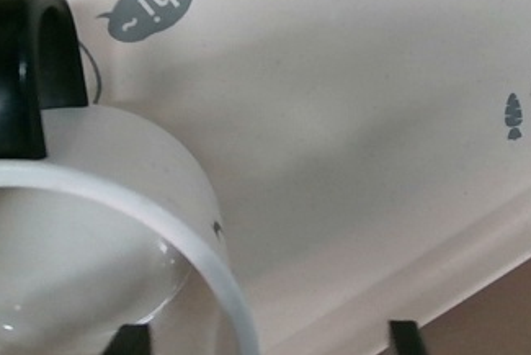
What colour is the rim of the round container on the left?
White
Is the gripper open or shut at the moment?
The gripper looks open, with its two tips well apart at the bottom edge.
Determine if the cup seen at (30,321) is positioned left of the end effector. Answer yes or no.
Yes
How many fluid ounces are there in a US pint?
16 US fluid ounces
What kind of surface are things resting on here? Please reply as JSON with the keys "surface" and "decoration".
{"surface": "pale, smooth tray-like surface", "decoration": "grey printed motifs"}
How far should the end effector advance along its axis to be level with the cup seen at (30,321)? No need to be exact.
0.04 m
